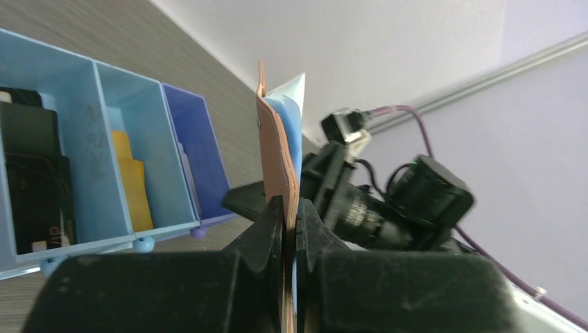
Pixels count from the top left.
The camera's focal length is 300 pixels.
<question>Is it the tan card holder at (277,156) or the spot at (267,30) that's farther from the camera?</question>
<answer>spot at (267,30)</answer>
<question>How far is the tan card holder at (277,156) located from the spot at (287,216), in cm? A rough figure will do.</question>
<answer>3</answer>
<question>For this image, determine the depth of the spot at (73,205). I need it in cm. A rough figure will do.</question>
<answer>25</answer>
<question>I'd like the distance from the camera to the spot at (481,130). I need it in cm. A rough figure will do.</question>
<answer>85</answer>
